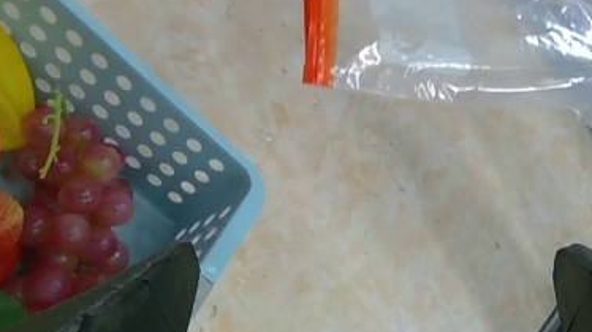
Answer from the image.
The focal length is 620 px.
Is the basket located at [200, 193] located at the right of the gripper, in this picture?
no
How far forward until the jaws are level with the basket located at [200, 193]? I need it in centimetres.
12.8
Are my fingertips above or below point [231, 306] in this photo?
above
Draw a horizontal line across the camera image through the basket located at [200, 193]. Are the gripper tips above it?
no
